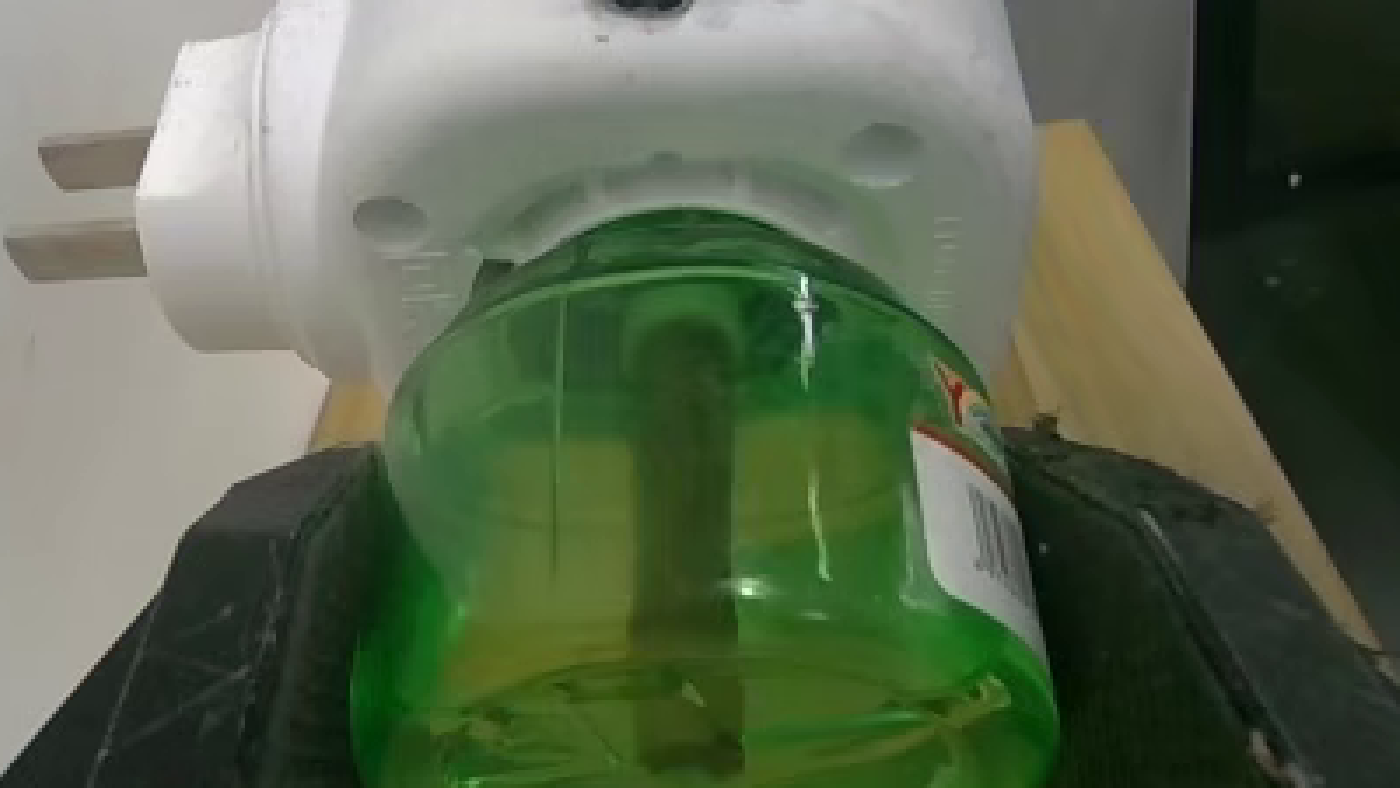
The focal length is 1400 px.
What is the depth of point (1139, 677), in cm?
7.2
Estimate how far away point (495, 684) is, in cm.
7.7
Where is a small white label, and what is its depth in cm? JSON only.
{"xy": [978, 555], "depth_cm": 7.8}
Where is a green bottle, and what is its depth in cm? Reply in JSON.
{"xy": [705, 649], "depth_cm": 7.4}
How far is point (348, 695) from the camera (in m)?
0.083
